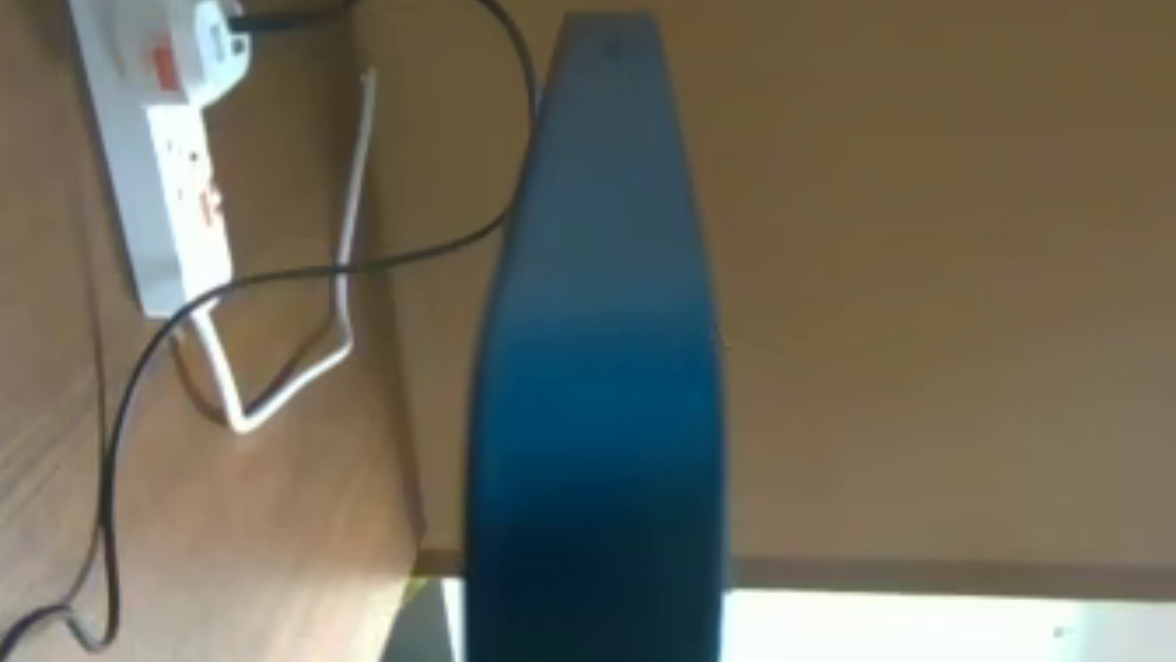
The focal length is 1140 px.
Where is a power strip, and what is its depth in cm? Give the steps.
Location: (155, 75)
Opposite edges: (88, 88), (251, 49)
Size in pixels = sqrt((251 - 88)**2 + (88 - 49)**2) = 168 px
True size ~ 7.1 cm
Distance from the camera = focal length * true size / size in pixels = 1140 * 7.1 / 168 = 48.2 cm
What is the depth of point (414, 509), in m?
1.02
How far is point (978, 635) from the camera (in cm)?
262.8
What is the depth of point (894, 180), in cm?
86.7
